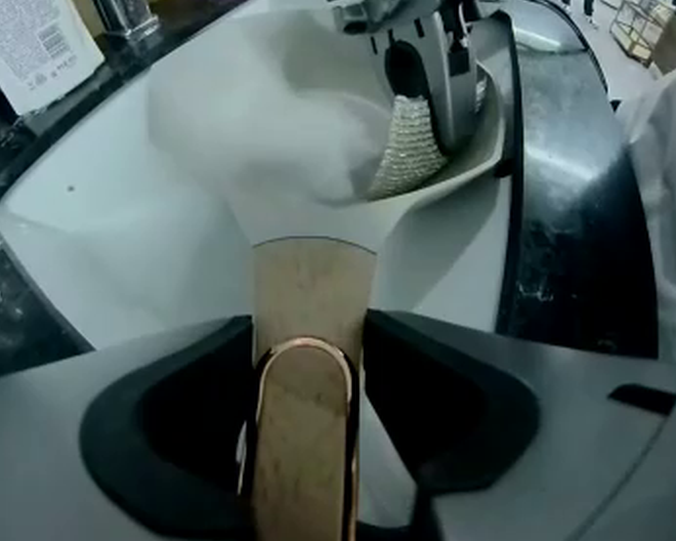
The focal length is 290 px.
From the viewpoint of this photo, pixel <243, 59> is 9.4 inches away.
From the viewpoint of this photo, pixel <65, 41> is 4.8 inches away.
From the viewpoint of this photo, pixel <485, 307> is 5.7 inches away.
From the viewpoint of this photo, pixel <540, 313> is 4.8 inches away.
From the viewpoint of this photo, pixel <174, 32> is 7.5 inches away.
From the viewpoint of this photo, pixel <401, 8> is 5.4 inches away.
